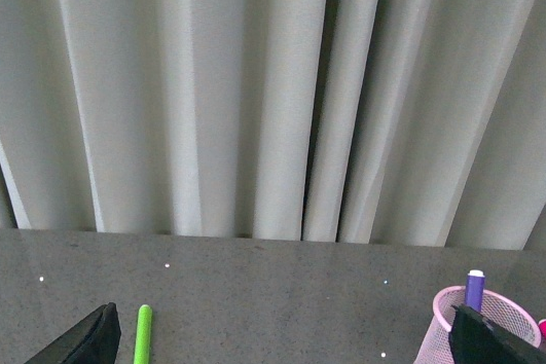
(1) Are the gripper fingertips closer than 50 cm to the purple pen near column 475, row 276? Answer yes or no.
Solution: yes
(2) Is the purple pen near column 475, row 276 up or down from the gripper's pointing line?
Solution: down
